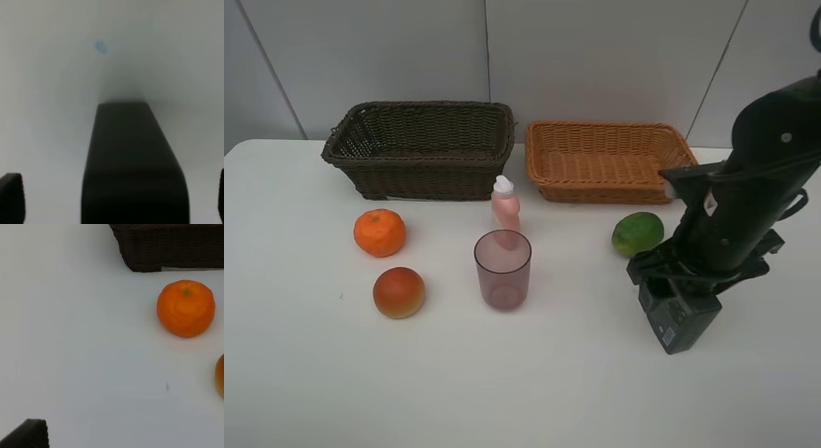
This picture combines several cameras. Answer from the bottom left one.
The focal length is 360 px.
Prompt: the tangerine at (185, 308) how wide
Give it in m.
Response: approximately 0.068 m

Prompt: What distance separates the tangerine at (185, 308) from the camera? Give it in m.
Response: approximately 0.412 m

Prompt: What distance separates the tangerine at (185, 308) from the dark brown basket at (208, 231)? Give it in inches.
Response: approximately 4.2 in

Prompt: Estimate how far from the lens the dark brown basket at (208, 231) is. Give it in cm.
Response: approximately 44.3 cm

